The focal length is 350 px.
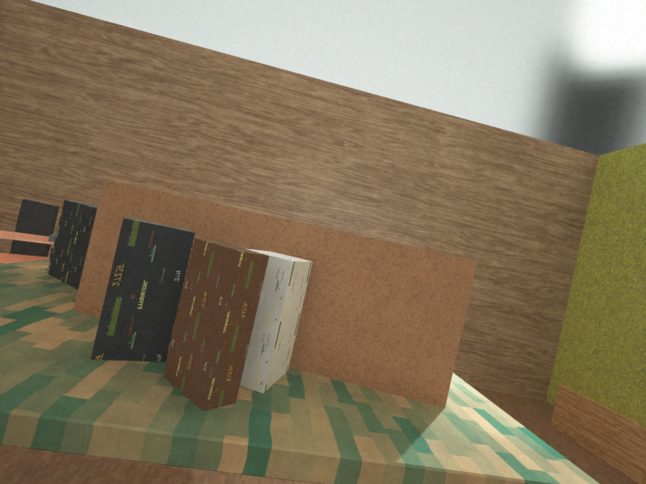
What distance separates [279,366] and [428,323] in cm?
22.4

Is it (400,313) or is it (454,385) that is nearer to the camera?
(400,313)

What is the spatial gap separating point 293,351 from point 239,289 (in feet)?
0.685

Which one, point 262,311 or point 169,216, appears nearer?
point 262,311

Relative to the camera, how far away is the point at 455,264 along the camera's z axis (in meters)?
0.519

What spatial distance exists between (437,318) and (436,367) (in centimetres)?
7.2

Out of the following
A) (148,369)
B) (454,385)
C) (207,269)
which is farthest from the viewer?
(454,385)

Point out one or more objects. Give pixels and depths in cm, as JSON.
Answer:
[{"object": "box", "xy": [215, 323], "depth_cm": 36.8}]

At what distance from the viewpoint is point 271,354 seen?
0.429m

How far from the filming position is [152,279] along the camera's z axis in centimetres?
43.9

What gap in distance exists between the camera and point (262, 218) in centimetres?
54.7

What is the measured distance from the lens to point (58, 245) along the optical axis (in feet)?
2.499

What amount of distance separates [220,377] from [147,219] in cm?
31.7

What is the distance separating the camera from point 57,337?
457 millimetres

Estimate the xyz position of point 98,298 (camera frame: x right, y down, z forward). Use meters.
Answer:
(-0.361, 0.090, 0.567)

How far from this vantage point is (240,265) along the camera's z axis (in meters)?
0.364

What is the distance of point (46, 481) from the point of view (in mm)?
1226

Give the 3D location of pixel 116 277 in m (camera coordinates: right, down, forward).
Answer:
(-0.247, 0.042, 0.421)
